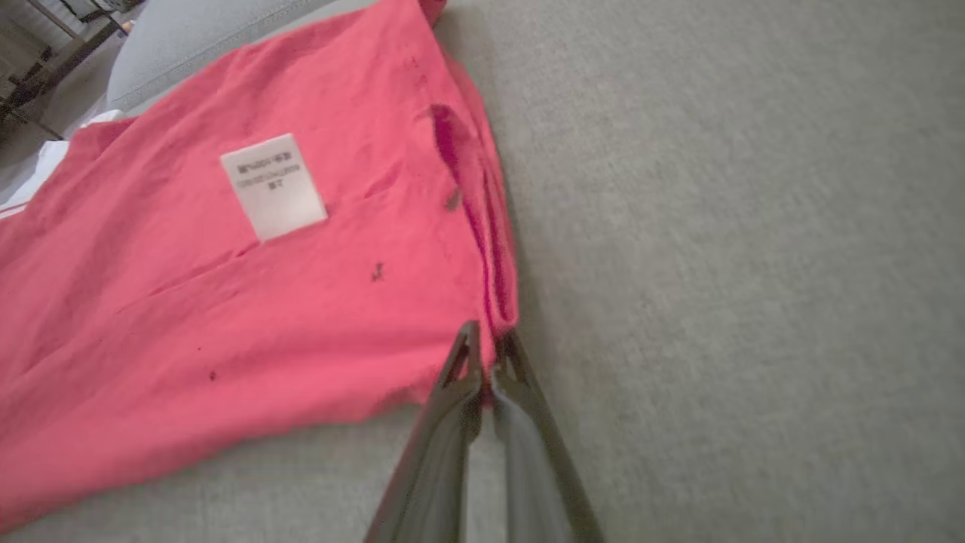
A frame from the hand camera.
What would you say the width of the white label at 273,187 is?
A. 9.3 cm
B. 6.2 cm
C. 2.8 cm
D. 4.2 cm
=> C. 2.8 cm
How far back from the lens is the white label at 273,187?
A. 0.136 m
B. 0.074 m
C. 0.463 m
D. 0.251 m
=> A. 0.136 m
